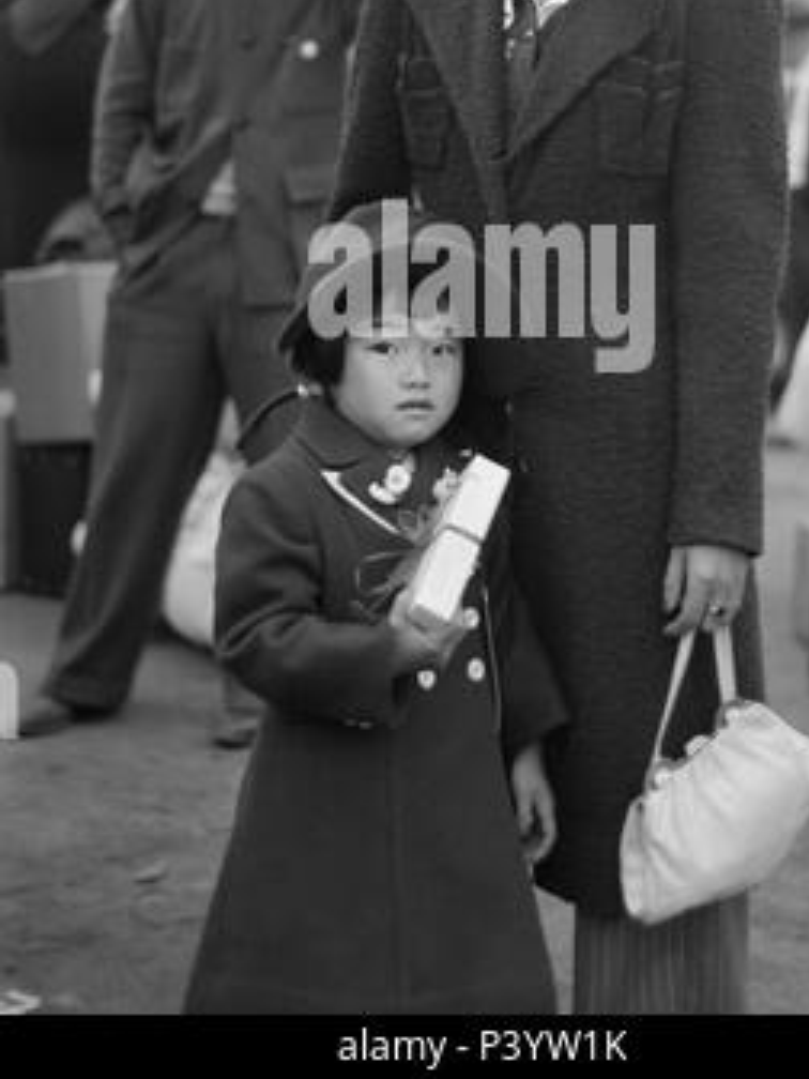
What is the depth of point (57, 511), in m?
5.07
